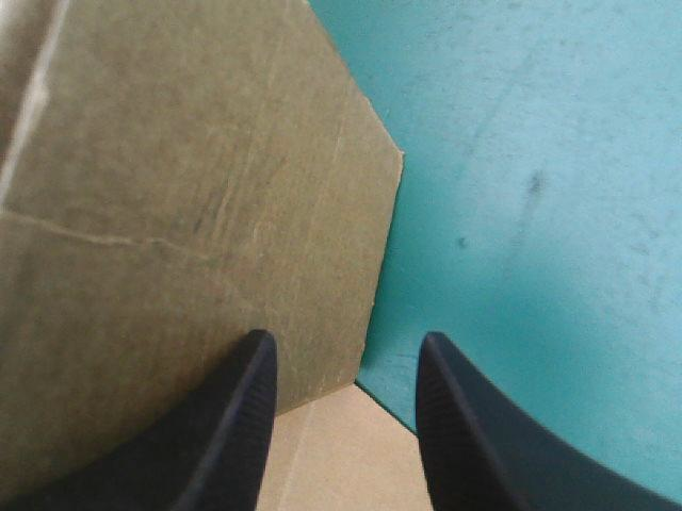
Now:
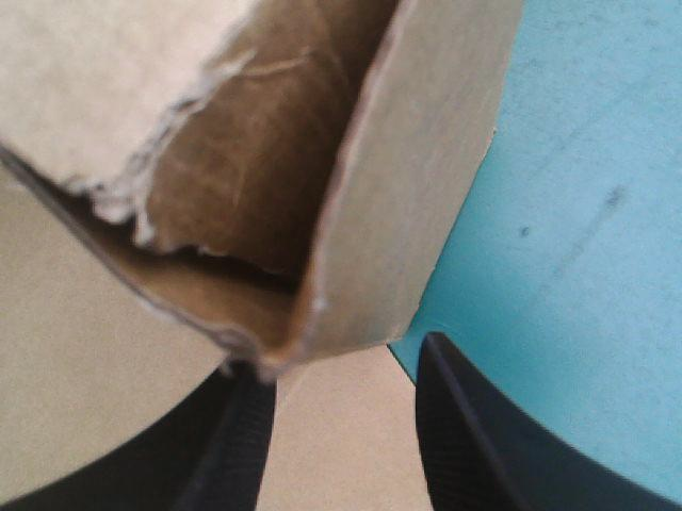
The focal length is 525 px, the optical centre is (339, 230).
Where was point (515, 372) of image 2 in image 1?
[498, 385]
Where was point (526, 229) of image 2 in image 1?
[463, 239]
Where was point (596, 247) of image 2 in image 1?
[534, 237]
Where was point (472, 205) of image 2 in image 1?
[405, 232]
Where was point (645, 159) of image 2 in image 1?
[552, 137]
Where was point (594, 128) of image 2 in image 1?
[494, 123]
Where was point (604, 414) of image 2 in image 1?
[598, 402]
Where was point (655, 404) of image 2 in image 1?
[644, 376]
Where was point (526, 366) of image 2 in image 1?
[507, 376]
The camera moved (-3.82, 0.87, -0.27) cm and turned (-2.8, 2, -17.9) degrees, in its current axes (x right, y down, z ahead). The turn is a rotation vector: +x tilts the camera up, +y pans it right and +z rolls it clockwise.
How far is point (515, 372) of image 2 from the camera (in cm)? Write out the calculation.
Same point in image 1: (498, 385)
Lens distortion: small
Corrected for the turn = (498, 385) rotated by (2.8, -2, 17.9) degrees = (426, 394)
Shift in x = 426 − 515 = -89 px
Pixels from centre = 426 − 339 = 87 px
Depth = (focal length × move right − pixels from centre × move ahead) / shift = (525 × (-3.82) − 87 × (-0.27)) / (-89) = (-2005.5 − (-23.49)) / (-89) = -1982.01 / (-89) = 22.3 cm
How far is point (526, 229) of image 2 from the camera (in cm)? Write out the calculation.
Same point in image 1: (463, 239)
Lens distortion: small
Corrected for the turn = (463, 239) rotated by (2.8, -2, 17.9) degrees = (439, 248)
Shift in x = 439 − 526 = -87 px
Pixels from centre = 439 − 339 = 100 px
Depth = (focal length × move right − pixels from centre × move ahead) / shift = (525 × (-3.82) − 100 × (-0.27)) / (-87) = (-2005.5 − (-27)) / (-87) = -1978.5 / (-87) = 22.7 cm
